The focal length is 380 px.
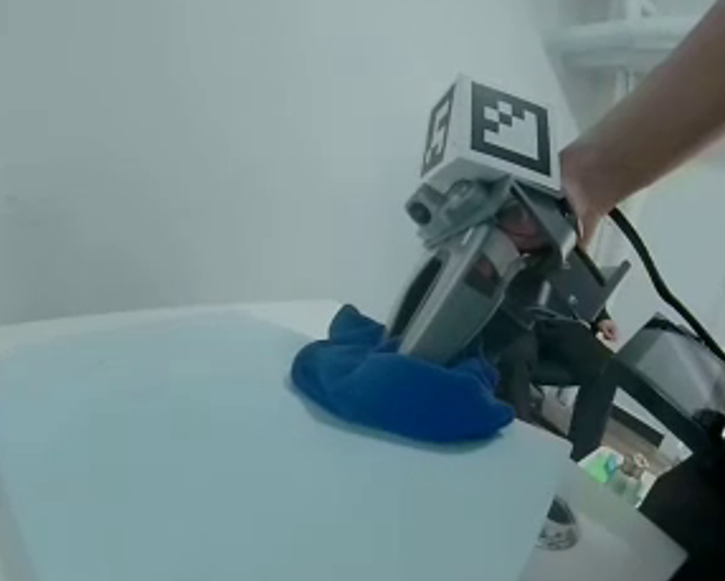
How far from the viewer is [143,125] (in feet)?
3.206

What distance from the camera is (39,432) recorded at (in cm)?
11.1

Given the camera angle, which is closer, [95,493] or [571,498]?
[95,493]

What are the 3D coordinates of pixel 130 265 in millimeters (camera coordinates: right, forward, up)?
(-675, 1026, 106)

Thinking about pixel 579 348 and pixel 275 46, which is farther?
pixel 579 348

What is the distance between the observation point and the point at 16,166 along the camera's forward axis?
79.1 cm

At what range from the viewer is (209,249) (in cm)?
116.7

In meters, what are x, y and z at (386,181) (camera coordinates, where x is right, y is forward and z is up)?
(0.096, 1.517, 0.418)

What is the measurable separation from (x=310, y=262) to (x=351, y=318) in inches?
45.21

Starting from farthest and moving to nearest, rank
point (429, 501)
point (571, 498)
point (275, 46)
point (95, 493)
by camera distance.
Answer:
1. point (275, 46)
2. point (571, 498)
3. point (429, 501)
4. point (95, 493)

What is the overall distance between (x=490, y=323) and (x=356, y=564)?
202 mm

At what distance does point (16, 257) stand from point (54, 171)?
263 millimetres

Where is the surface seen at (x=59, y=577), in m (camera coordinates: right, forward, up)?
(-0.089, 0.068, -0.080)

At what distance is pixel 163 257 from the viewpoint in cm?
108.4

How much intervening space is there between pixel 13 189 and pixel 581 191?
1.206 metres

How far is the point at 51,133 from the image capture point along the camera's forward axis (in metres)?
0.833

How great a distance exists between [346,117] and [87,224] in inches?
35.58

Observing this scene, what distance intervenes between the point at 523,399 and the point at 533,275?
162.1 centimetres

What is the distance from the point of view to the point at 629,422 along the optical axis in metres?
2.388

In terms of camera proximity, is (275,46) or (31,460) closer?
(31,460)

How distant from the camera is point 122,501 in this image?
9.7 centimetres

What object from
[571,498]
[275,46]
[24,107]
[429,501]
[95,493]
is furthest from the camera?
[275,46]

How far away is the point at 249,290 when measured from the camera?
1283 millimetres
